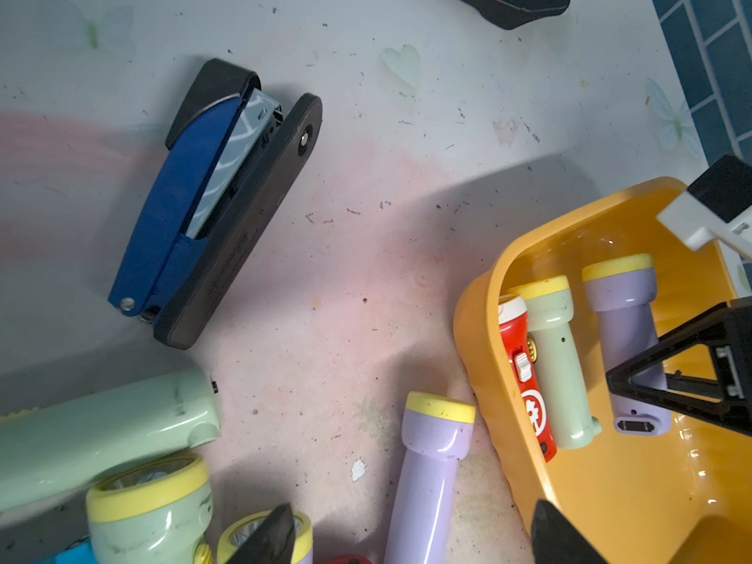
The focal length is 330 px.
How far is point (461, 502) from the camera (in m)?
0.245
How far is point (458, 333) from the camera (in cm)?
23.3
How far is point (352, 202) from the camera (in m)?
0.235
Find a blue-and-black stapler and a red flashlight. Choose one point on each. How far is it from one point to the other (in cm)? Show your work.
Blue-and-black stapler: pixel (240, 149), depth ≈ 18.8 cm
Red flashlight: pixel (514, 318), depth ≈ 21.9 cm
Offset in the image plane ≈ 18.7 cm
Depth offset = 21.9 − 18.8 = 3.1 cm
Straight-line distance = √(offset in the image plane² + depth offset²) = √(18.7² + 3.1²) = 19.0 cm
